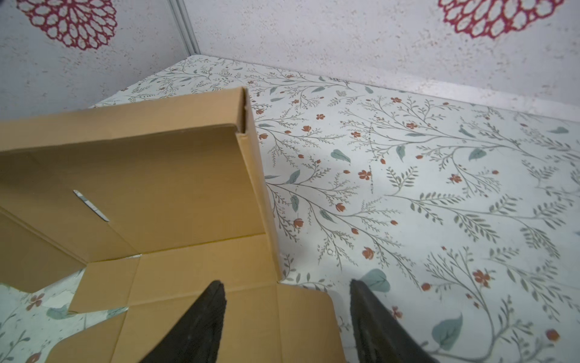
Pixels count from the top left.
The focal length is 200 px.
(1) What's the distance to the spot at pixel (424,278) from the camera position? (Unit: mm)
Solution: 188mm
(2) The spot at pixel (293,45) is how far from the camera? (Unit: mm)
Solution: 509mm
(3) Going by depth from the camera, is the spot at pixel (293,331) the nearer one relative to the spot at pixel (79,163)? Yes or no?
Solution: no
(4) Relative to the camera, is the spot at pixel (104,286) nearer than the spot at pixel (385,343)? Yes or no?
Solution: no
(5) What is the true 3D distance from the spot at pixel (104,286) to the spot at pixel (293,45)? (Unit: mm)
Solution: 550mm
